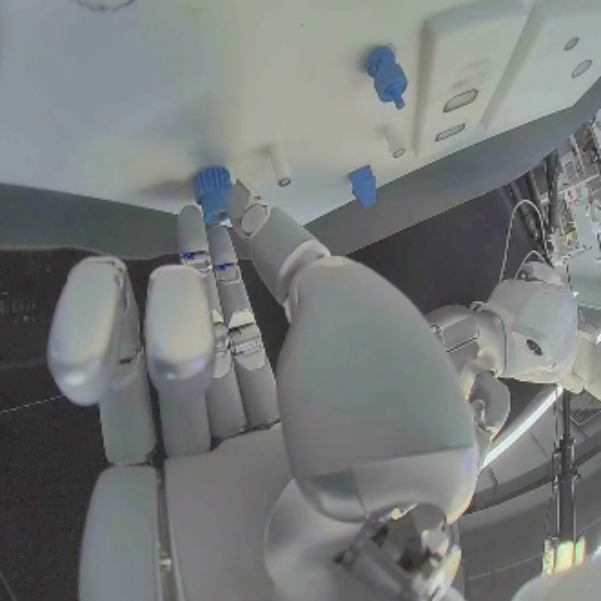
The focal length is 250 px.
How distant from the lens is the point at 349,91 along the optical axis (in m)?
0.100

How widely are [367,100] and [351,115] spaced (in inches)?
0.47

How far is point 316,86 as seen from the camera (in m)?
0.091

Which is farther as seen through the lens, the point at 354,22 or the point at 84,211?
the point at 84,211

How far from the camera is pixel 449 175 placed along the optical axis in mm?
268

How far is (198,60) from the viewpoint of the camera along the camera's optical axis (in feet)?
0.199

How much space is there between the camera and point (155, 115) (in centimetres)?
7.2

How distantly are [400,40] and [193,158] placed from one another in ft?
0.346

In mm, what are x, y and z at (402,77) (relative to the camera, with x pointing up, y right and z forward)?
(73, 43, 79)

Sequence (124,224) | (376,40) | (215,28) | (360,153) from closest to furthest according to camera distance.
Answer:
(215,28) < (376,40) < (124,224) < (360,153)

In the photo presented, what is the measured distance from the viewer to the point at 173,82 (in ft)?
0.208

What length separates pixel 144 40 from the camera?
0.149 ft

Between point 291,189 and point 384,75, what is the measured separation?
11.0cm

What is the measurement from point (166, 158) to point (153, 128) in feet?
0.068

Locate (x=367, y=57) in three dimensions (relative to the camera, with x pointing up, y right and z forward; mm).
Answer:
(82, 29, 81)

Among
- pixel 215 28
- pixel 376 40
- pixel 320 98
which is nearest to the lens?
pixel 215 28

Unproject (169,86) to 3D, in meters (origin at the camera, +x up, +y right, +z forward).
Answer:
(0.059, -0.045, 0.064)

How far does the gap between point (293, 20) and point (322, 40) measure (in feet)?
0.049

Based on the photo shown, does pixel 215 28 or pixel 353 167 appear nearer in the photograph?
pixel 215 28

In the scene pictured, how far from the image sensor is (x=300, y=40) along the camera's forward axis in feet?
0.219

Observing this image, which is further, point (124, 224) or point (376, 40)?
point (124, 224)

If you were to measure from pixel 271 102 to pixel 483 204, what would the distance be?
0.718 m

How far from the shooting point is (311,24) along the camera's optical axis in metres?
0.062
